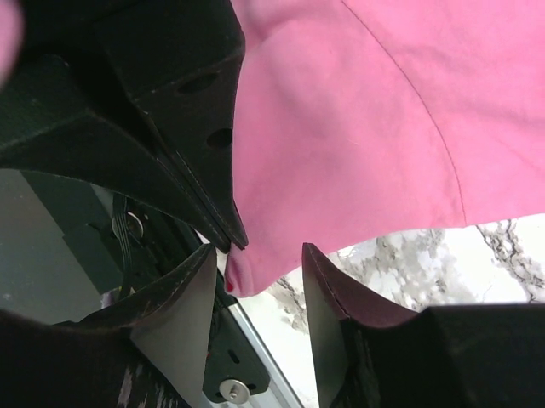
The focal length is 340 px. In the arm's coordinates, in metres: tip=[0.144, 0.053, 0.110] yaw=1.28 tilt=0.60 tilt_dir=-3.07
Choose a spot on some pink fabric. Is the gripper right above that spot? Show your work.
Pink fabric: pixel (390, 115)
Going straight down, the gripper lands at: (300, 190)
Offset right in the picture ≈ 0.058 m
Offset up in the picture ≈ 0.053 m
Picture right, in the arm's axes = (cos(yaw), sin(yaw)) = (cos(1.28), sin(1.28)) = (0.287, 0.958)
Picture up, in the arm's axes = (-sin(yaw), cos(yaw)) = (-0.958, 0.287)
Move = offset right × picture right + offset up × picture up = 0.058 × (0.287, 0.958) + 0.053 × (-0.958, 0.287) = (-0.034, 0.071) m
New position = tip + move = (0.144, 0.053) + (-0.034, 0.071) = (0.110, 0.124) m
Distance to move = √((-0.034)² + 0.071²) = 0.079 m
Lined up (within 0.02 m)? 0.079 ≥ 0.02, so no
